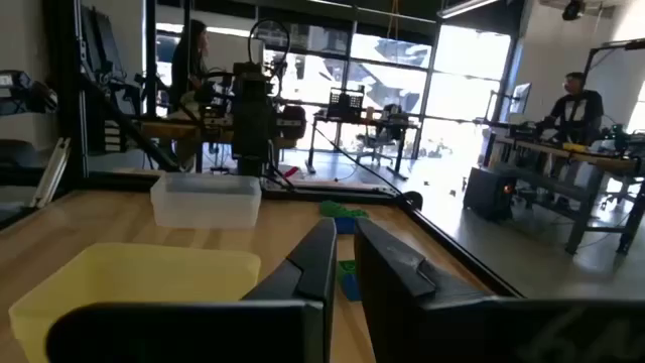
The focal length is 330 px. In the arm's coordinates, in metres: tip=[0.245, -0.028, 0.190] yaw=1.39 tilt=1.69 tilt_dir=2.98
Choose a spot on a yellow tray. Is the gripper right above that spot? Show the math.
Yellow tray: pixel (117, 272)
Going straight down, the gripper lands: below the picture
Gap right in the picture: about -0.215 m
Gap up in the picture: about 0.226 m
Picture right, in the arm's axes = (cos(yaw), sin(yaw)) = (cos(1.39), sin(1.39)) = (0.180, 0.984)
Picture up, in the arm's axes = (-sin(yaw), cos(yaw)) = (-0.984, 0.180)
Move = gap right * picture right + gap up * picture up = -0.215 * (0.180, 0.984) + 0.226 * (-0.984, 0.180) = (-0.261, -0.171) m
Goal = tip + move = (0.245, -0.028) + (-0.261, -0.171) = (-0.016, -0.199) m
Length of the move = sqrt((-0.261)^2 + (-0.171)^2) = 0.312 m
Lined up (within 0.02 m)? 0.312 >= 0.02, so no
